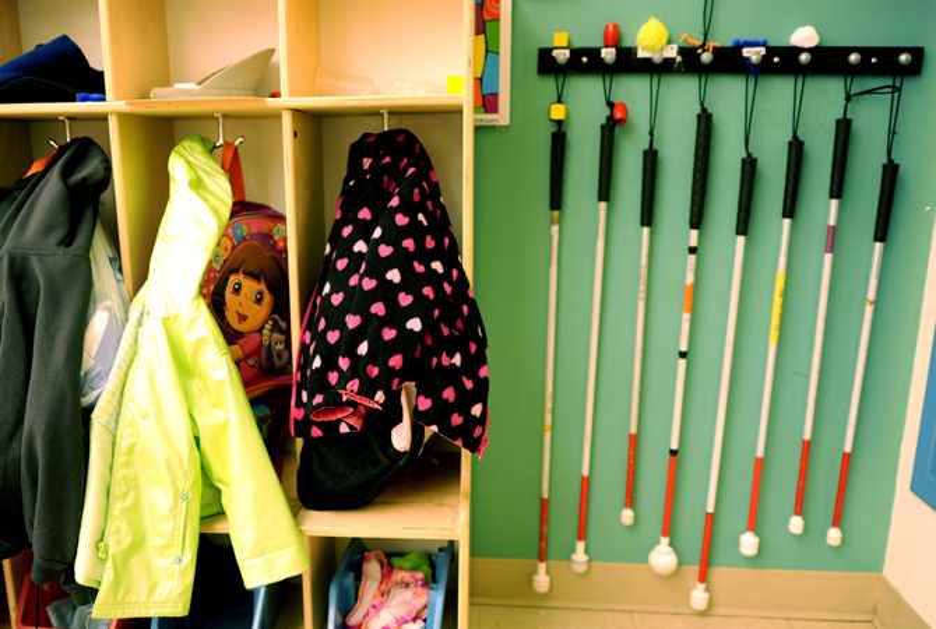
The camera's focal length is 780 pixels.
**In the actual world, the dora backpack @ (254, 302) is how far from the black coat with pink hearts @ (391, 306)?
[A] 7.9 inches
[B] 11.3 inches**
B

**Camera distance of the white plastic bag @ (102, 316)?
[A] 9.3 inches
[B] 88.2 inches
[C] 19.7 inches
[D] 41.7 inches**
D

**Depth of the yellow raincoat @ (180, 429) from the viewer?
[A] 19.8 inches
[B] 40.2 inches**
B

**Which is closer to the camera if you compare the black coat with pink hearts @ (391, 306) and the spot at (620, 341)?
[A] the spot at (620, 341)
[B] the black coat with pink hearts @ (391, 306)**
B

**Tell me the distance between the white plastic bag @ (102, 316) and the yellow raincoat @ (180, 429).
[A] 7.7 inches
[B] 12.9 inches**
A

